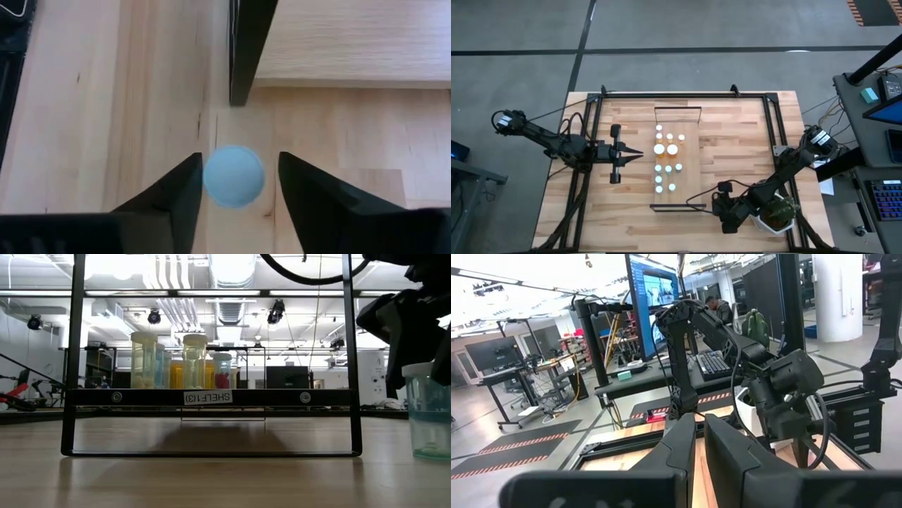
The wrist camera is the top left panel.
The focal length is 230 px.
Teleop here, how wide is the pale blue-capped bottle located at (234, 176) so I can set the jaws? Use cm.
Looks like 2.5 centimetres.
